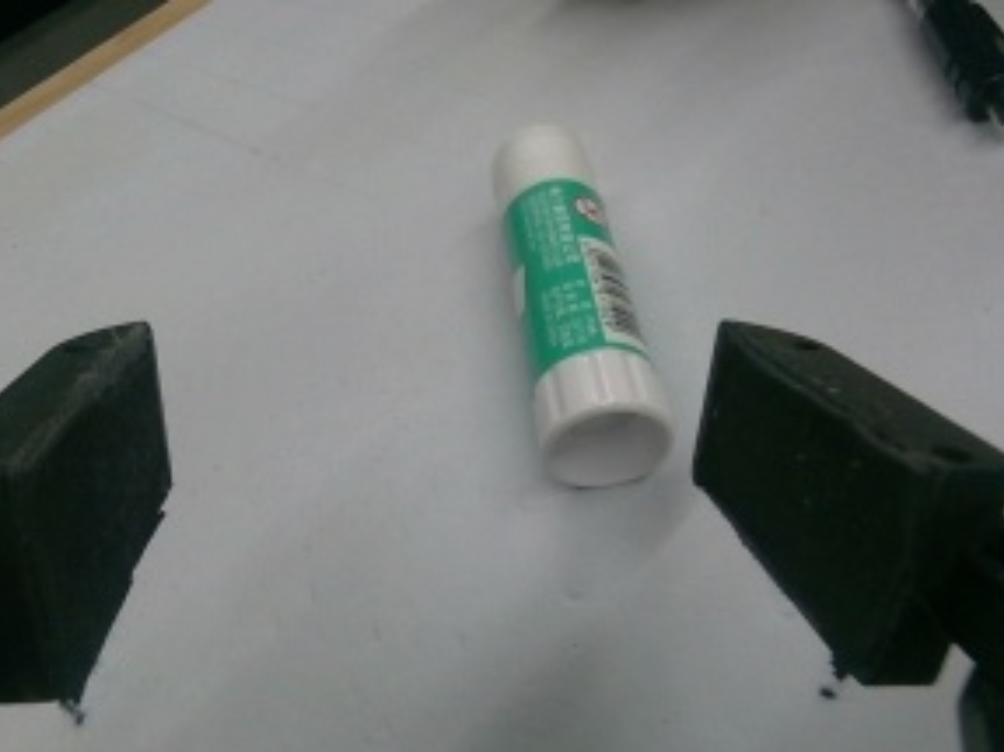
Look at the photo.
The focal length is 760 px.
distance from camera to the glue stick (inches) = 6.1
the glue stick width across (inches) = 0.9
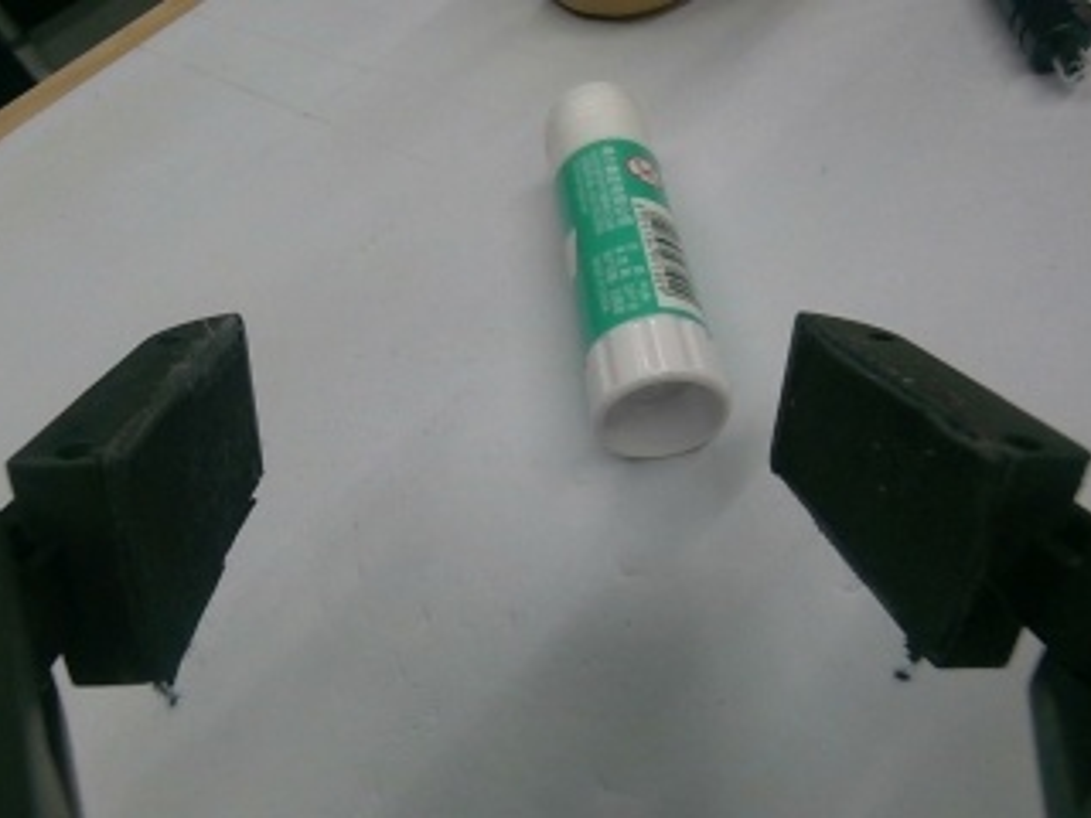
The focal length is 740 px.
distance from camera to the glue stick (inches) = 5.7
